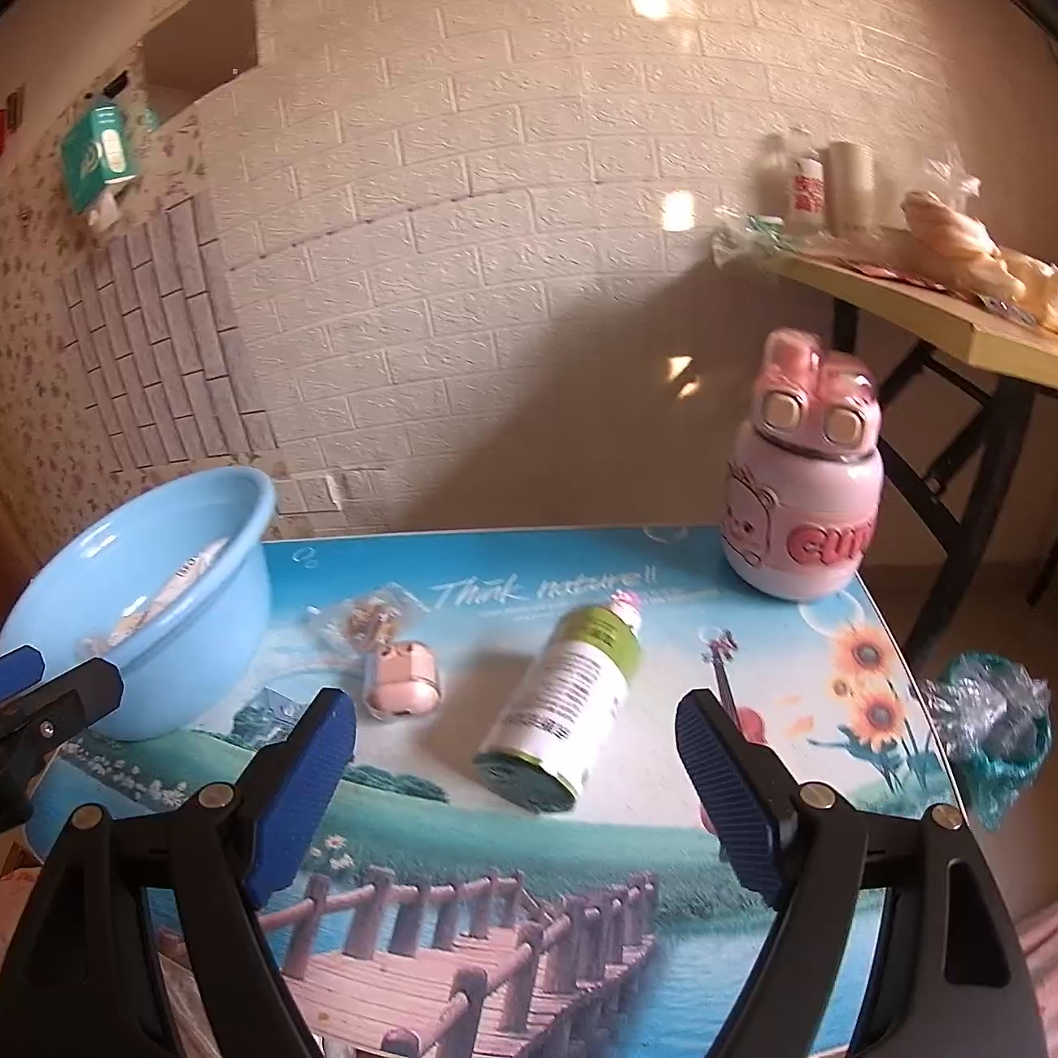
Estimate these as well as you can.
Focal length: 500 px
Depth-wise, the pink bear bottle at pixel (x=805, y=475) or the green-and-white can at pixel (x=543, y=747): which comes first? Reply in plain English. Between the pink bear bottle at pixel (x=805, y=475) and the green-and-white can at pixel (x=543, y=747), the one closer to the camera is the green-and-white can.
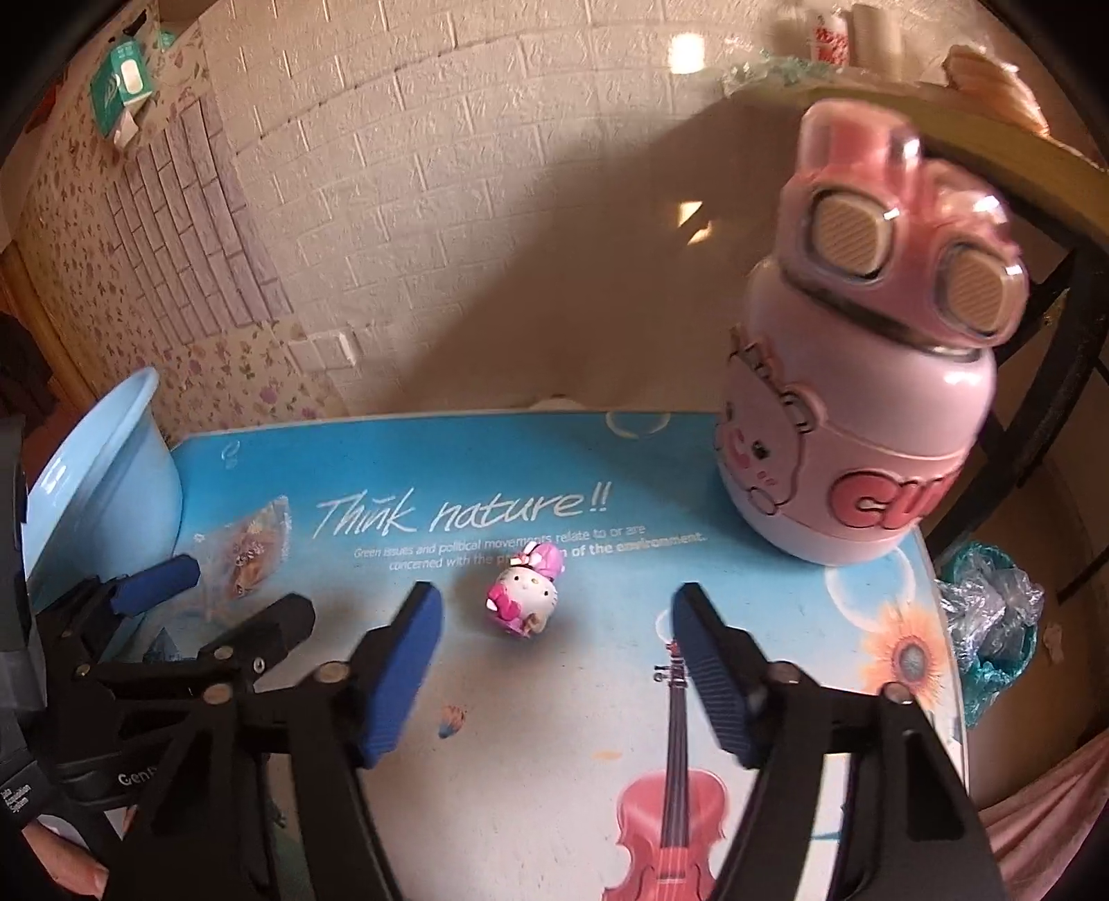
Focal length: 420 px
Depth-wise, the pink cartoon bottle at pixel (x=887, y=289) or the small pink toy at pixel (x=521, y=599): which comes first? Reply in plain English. Between the pink cartoon bottle at pixel (x=887, y=289) and the small pink toy at pixel (x=521, y=599), the one closer to the camera is the pink cartoon bottle.
